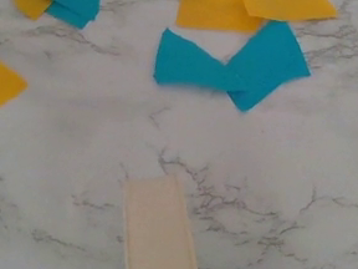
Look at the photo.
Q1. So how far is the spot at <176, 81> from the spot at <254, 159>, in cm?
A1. 7.1

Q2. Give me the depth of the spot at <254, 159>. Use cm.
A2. 29.7

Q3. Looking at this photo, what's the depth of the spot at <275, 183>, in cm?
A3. 29.1

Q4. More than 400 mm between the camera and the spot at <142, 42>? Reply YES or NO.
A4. NO

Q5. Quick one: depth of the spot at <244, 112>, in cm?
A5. 31.0

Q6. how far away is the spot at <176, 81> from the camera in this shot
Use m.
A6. 0.316

